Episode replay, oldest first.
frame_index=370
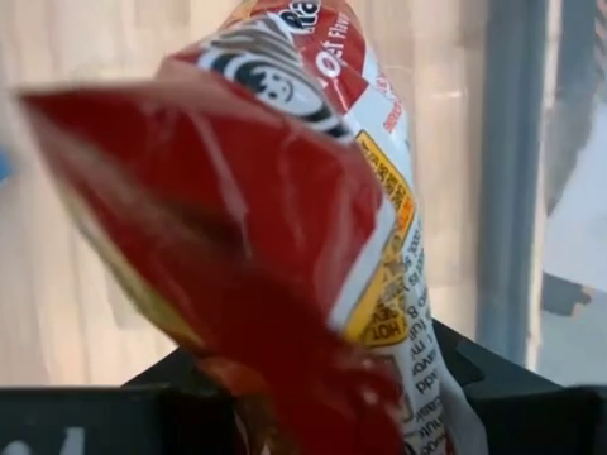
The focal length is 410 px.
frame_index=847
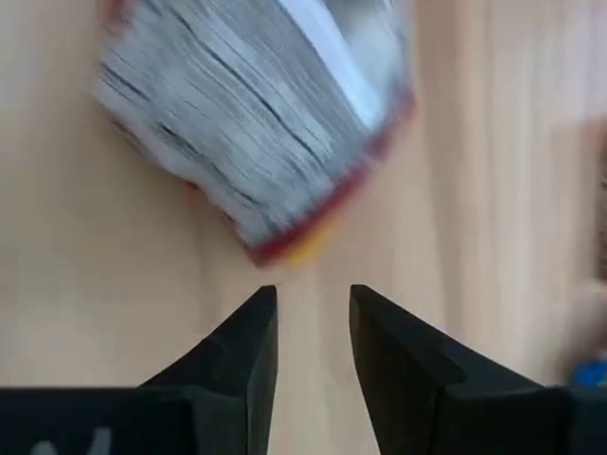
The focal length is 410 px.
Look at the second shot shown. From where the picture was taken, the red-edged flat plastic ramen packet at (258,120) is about 11 cm away.
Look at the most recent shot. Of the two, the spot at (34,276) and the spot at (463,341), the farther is the spot at (463,341).
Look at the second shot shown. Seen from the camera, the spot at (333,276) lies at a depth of 18 cm.
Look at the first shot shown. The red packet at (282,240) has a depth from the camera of 5 cm.
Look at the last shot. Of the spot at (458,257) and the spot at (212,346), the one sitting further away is the spot at (458,257).
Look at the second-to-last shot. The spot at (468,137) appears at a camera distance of 23 cm.
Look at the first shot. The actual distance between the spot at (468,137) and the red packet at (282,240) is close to 21 cm.
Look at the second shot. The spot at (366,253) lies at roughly 19 cm from the camera.
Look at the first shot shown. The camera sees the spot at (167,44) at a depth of 20 cm.
